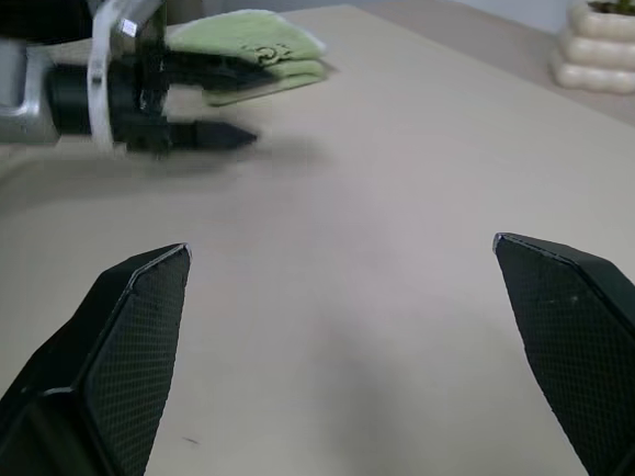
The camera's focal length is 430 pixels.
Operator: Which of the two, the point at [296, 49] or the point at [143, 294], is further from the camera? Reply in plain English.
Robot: The point at [296, 49] is further away.
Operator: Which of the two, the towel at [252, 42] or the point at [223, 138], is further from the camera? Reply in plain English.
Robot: The towel at [252, 42] is further away.
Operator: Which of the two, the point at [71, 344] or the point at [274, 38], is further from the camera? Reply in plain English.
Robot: The point at [274, 38] is further away.
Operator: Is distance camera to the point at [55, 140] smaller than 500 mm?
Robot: Yep
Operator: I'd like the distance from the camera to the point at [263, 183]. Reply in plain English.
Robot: The point at [263, 183] sits about 321 mm away.
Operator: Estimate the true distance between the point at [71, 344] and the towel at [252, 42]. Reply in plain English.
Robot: It comes to 492 mm.
